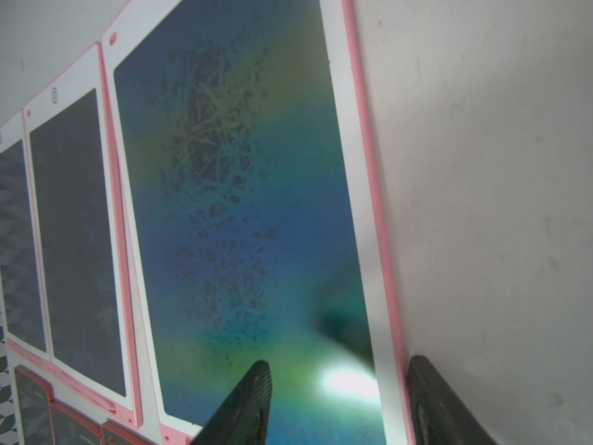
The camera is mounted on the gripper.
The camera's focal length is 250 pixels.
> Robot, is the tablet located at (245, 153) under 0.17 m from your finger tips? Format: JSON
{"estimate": true}
